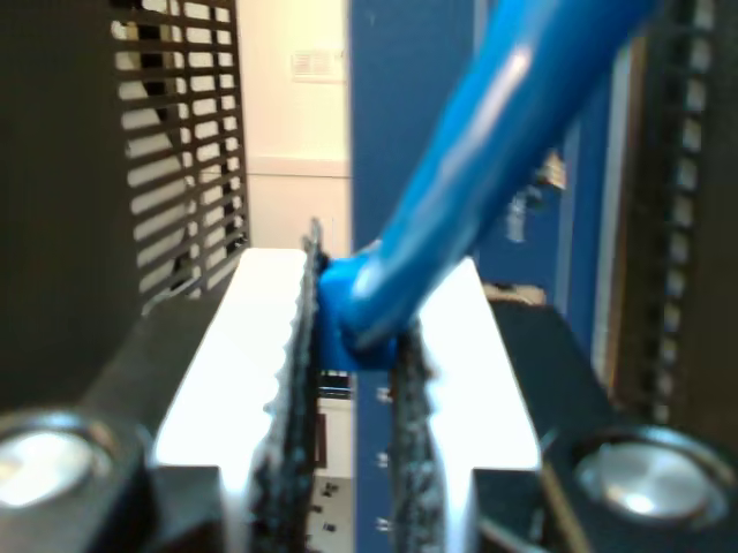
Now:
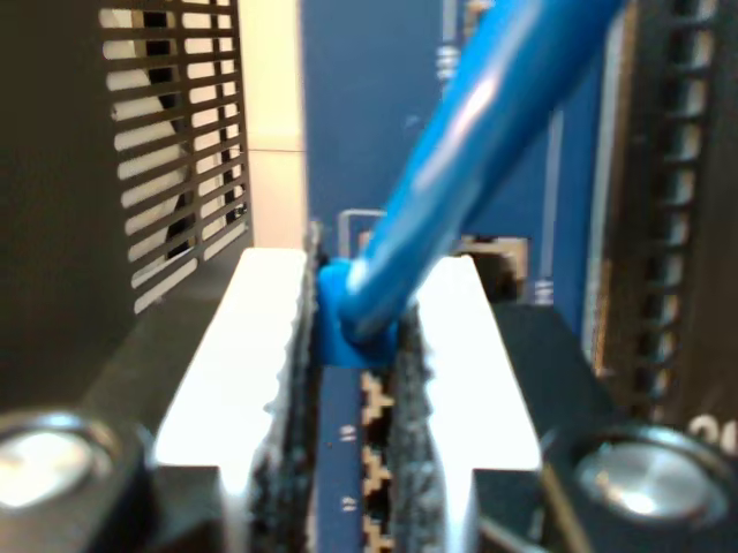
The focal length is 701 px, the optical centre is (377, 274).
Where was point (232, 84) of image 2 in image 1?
[231, 98]
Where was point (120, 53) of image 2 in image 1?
[128, 67]
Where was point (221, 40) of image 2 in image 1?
[221, 55]
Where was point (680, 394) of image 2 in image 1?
[678, 396]
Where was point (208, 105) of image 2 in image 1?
[208, 118]
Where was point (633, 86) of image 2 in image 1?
[641, 125]
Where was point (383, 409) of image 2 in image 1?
hidden
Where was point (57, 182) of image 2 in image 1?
[66, 192]
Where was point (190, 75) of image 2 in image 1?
[193, 89]
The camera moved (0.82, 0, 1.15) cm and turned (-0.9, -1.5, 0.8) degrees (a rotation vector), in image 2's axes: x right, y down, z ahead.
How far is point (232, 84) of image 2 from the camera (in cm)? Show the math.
Same point in image 1: (231, 98)
Lens distortion: small
Corrected for the turn = (231, 98) rotated by (0.9, 1.5, -0.8) degrees = (247, 89)
Shift in x = 247 - 232 = 15 px
Pixels from centre = 247 - 377 = -130 px
Depth = (focal length * move right - pixels from centre * move ahead) / shift = (701 * 0.82 - (-130) * 1.15) / 15 = (574.82 - (-149.5)) / 15 = 724.32 / 15 = 48.3 cm
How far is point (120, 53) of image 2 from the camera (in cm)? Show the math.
Same point in image 1: (128, 67)
Lens distortion: small
Corrected for the turn = (128, 67) rotated by (0.9, 1.5, -0.8) degrees = (144, 60)
Shift in x = 144 - 120 = 24 px
Pixels from centre = 144 - 377 = -233 px
Depth = (focal length * move right - pixels from centre * move ahead) / shift = (701 * 0.82 - (-233) * 1.15) / 24 = (574.82 - (-267.95)) / 24 = 842.77 / 24 = 35.1 cm
